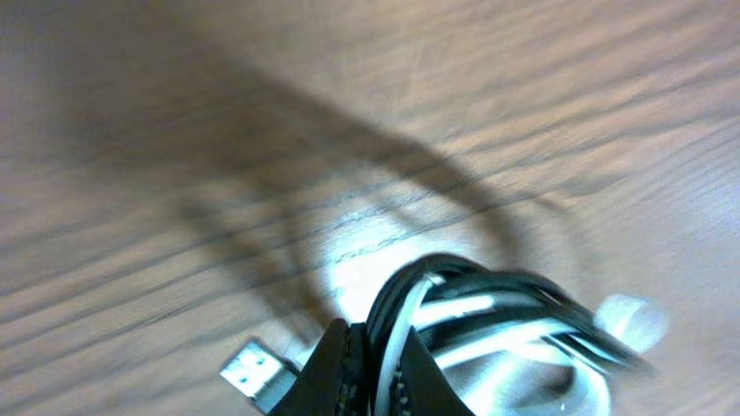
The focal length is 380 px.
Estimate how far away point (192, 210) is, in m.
0.137
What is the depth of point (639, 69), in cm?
17.3
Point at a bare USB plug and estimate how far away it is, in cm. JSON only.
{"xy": [258, 371], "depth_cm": 15.6}
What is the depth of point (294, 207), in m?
0.146
